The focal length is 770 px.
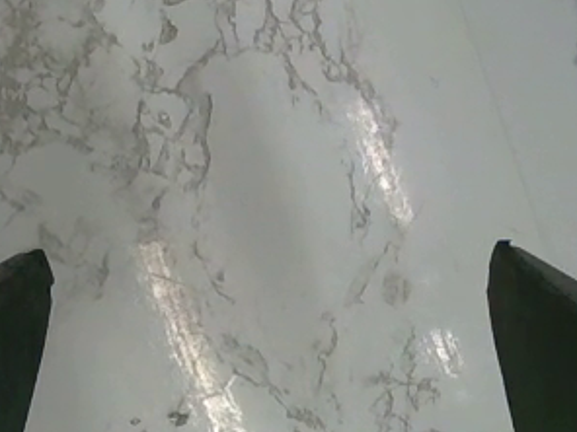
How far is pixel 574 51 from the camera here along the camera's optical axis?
0.345 metres

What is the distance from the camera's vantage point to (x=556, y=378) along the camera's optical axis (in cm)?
11.5

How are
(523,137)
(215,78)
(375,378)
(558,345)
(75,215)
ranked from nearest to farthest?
1. (558,345)
2. (75,215)
3. (215,78)
4. (375,378)
5. (523,137)

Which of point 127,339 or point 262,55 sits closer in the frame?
point 127,339

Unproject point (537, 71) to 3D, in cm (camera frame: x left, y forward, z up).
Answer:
(-10.9, 33.4, 6.4)

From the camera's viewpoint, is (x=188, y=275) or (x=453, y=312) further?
(x=453, y=312)

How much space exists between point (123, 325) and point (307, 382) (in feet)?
0.228

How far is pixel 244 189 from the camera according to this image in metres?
0.266

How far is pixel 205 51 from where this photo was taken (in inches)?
10.32

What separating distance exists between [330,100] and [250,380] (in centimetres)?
10.5

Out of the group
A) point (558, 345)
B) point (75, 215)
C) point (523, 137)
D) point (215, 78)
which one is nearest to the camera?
point (558, 345)

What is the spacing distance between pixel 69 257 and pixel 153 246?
27 mm

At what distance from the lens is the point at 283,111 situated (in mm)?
275

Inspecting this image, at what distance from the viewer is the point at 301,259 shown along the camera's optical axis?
27.4cm

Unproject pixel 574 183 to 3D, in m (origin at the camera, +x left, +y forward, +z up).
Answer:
(-0.126, 0.340, 0.014)

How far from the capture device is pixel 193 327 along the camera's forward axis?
0.255m

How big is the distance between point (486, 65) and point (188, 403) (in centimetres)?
18.4

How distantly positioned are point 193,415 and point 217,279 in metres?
0.045

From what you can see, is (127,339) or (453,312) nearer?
(127,339)

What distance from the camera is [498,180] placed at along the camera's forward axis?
319 mm

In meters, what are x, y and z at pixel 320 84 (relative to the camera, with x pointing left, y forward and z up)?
(-0.012, 0.283, 0.049)

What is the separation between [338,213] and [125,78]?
0.298ft

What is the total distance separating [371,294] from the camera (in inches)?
11.31
